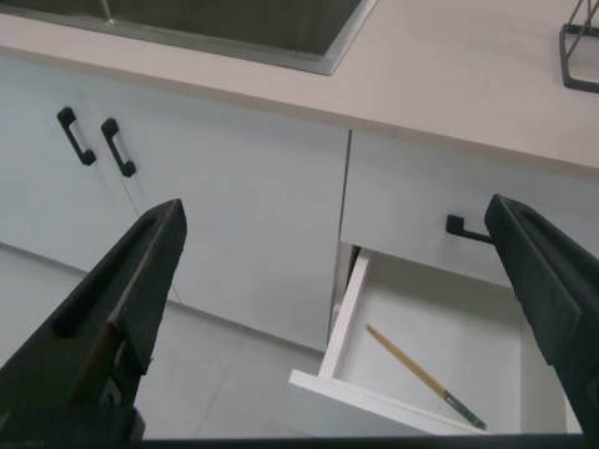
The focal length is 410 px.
How far is the drawer at (340, 331) from where the picture was taken, in metres? Roughly is fine.
Approx. 0.58 m.
Please compute the straight-line distance between the chopstick at (417, 373) and the drawer at (340, 331). [metres] Roughly is fine.
Approx. 0.20 m.
Can you tell if point (6, 306) is closer to the camera than the chopstick at (417, 373)? Write 1 for yes and 0 for no.
0
What is the distance between the camera and point (347, 243), in metres? Roughly is fine.
Approx. 0.63 m.
I want to know how far point (444, 265) is from the camera. [metres] Roughly is fine.
Approx. 0.59 m.
Less than 1 m between the lens and point (288, 114)? Write 1 for yes and 0 for no.
1
Which has the larger distance to the camera, point (228, 114) or point (262, 211)?
Point (262, 211).
